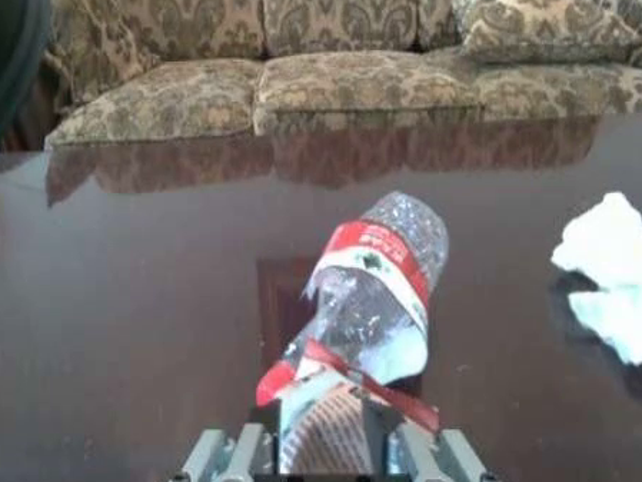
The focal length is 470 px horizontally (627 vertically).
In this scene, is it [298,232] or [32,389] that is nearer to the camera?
[32,389]

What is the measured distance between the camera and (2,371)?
0.351 m

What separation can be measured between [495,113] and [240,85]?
0.690 metres

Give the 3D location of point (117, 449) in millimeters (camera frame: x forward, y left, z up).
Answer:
(293, 133, -103)

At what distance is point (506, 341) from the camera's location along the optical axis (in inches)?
14.60

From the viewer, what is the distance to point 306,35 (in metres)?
1.659

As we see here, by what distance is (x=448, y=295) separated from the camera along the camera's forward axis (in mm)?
420

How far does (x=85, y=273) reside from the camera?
0.466 meters

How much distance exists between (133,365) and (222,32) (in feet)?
4.726

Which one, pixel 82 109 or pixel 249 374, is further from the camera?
pixel 82 109

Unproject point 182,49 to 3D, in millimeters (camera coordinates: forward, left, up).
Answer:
(1631, 489, 505)

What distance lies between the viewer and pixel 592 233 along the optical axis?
0.421 m

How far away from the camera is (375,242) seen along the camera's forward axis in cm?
34.9

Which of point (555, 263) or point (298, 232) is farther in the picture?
point (298, 232)

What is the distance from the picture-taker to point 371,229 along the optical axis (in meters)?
0.360

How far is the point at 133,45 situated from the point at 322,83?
667 mm

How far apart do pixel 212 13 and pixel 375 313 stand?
1.504 metres
